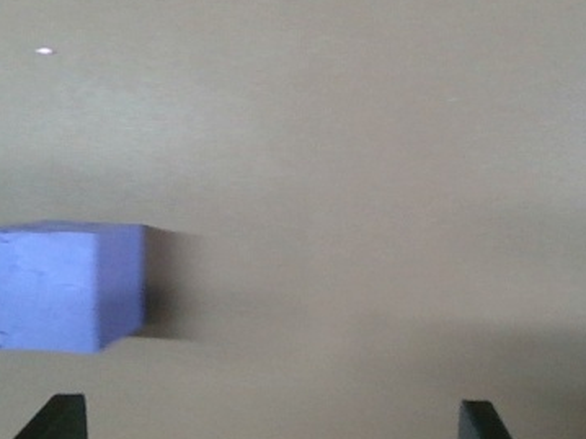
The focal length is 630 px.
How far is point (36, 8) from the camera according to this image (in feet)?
1.210

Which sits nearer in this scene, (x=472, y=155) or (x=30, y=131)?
(x=472, y=155)

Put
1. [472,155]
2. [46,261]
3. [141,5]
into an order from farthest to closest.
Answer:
[141,5]
[472,155]
[46,261]

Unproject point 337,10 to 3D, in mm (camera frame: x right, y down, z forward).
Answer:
(24, -115, 342)

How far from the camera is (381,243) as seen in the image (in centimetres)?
34.7

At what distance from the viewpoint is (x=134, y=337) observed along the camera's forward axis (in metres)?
0.374

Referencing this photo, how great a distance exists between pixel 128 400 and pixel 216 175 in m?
0.142

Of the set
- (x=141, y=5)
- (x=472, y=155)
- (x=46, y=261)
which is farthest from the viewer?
(x=141, y=5)

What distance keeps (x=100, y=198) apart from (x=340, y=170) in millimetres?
141

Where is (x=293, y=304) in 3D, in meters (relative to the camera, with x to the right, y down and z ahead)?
(0.000, 0.047, 0.357)

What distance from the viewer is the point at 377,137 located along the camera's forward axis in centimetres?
34.3

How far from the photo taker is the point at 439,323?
0.345 meters

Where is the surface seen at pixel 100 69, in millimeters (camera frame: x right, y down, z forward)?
(-111, -87, 365)

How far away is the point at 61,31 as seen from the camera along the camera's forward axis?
368 millimetres

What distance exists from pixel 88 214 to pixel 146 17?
119 millimetres

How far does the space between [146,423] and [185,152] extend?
0.160m

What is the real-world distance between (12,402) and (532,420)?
0.302 metres

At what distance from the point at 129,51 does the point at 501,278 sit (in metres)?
0.244

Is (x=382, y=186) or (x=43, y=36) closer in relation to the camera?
(x=382, y=186)

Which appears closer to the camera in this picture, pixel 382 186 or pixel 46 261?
pixel 46 261

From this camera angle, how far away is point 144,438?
37.7 centimetres

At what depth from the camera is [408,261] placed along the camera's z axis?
34.5cm

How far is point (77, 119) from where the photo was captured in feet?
1.213
